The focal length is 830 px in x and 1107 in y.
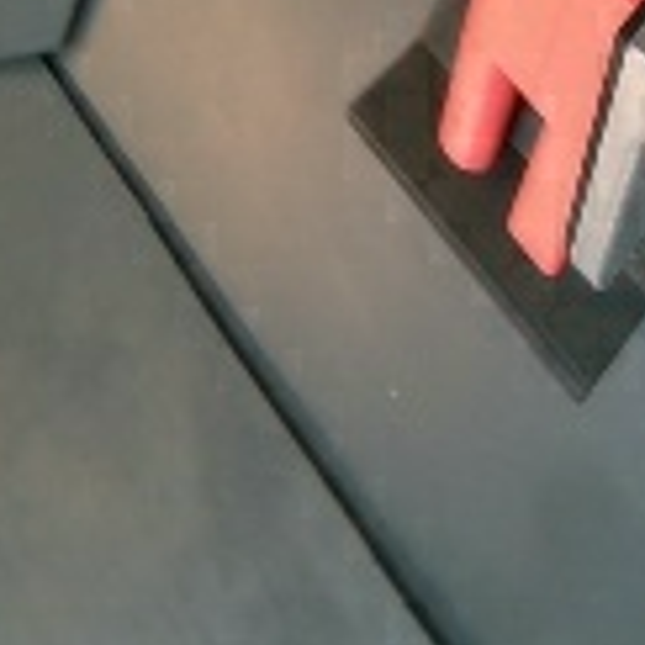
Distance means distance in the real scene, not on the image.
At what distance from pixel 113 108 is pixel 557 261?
0.257m

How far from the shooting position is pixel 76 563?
1.261ft

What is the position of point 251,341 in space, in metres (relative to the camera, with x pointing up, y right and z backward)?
(-0.006, -0.034, -0.412)

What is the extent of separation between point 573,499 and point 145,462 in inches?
7.55

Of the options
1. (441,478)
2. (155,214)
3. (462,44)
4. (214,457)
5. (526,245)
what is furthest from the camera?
(155,214)

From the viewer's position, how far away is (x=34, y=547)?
0.387 m

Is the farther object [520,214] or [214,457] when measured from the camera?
[214,457]

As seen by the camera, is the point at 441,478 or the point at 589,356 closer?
the point at 589,356

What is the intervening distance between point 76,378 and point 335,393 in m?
0.125

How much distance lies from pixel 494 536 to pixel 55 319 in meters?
0.223

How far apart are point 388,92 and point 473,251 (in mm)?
60

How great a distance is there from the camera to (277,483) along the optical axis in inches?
15.29

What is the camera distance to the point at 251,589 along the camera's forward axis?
0.377 metres

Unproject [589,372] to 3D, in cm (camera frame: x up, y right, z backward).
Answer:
(-1.3, 9.3, -28.5)

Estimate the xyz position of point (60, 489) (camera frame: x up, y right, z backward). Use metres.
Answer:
(-0.056, -0.119, -0.394)

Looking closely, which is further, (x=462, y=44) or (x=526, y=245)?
(x=526, y=245)

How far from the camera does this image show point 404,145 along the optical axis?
312 mm

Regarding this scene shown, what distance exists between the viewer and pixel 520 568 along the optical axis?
350mm

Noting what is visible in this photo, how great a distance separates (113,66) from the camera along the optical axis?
1.429ft

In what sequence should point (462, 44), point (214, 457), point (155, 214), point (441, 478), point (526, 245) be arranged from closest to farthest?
point (462, 44) < point (526, 245) < point (441, 478) < point (214, 457) < point (155, 214)

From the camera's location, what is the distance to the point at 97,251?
0.425m

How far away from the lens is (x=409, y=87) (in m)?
0.320

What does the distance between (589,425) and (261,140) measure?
0.579 feet
